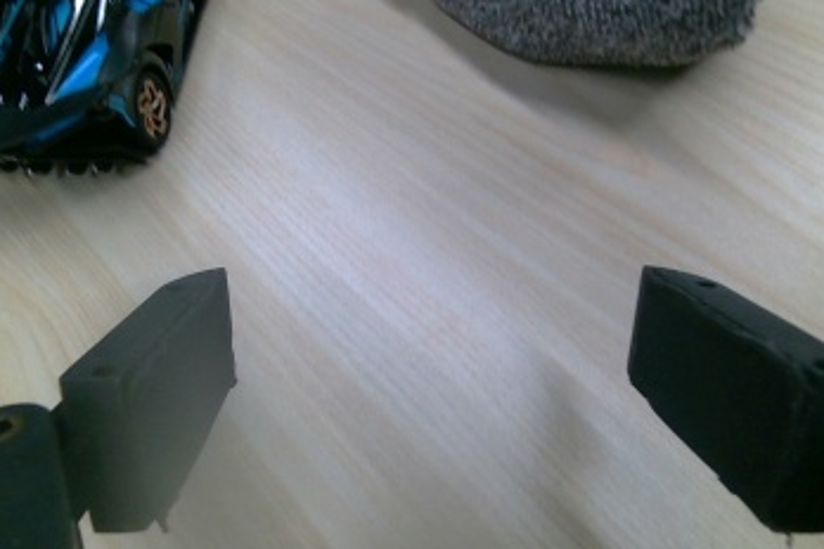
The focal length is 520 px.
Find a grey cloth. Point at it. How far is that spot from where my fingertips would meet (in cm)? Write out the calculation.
Where the fingertips would meet: pixel (425, 294), depth: about 11.2 cm
Grey cloth: pixel (607, 17), depth: about 14.8 cm
Ahead = object depth - fingertip depth = 14.8 - 11.2 = 3.6 cm
Right of the fingertips: about 5.5 cm
Down from the fingertips: about -7.8 cm
Straight-line distance = sqrt(ahead^2 + right^2 + down^2) = sqrt(3.6^2 + 5.5^2 + (-7.8)^2) = 10.2 cm
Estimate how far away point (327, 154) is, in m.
0.16
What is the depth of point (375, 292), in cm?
13.8
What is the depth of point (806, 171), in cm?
15.0
